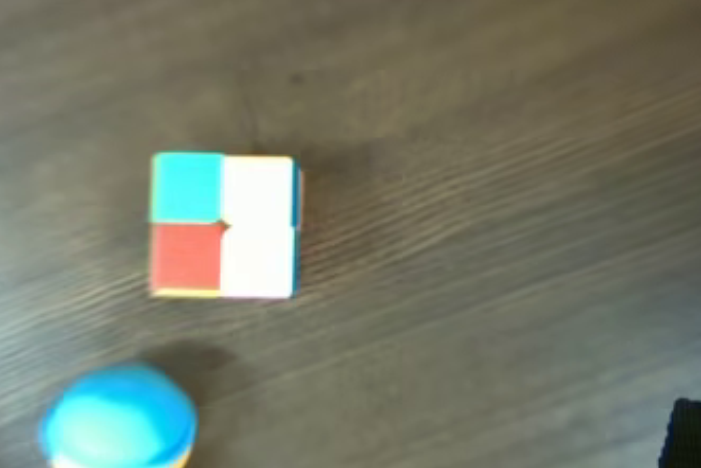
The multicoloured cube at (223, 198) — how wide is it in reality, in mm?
roughly 51mm
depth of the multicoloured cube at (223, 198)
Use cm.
It's about 24.3cm away.
